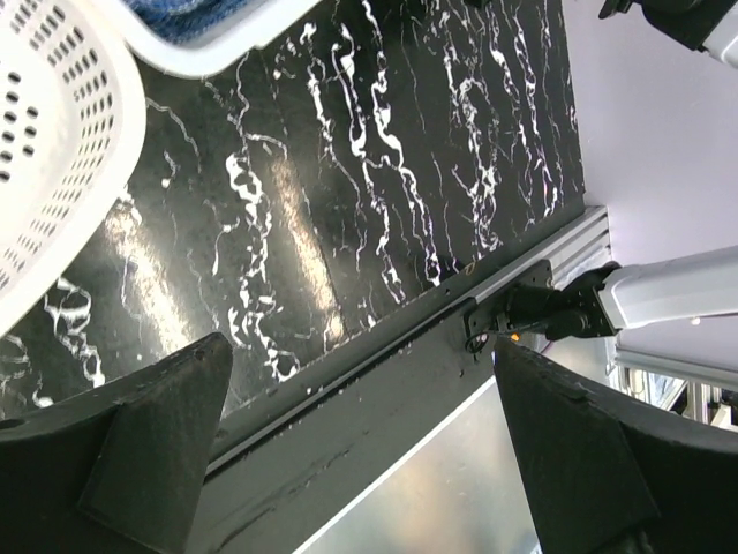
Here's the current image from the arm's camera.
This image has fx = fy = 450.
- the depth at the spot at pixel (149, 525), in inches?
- 3.7in
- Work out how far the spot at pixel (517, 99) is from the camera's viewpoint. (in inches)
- 23.9in
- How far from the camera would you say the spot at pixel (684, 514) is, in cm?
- 6.1cm
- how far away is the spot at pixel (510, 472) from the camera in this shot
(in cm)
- 66.7cm
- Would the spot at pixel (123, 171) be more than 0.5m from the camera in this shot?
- Nope
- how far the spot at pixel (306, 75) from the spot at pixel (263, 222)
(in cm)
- 14.0cm
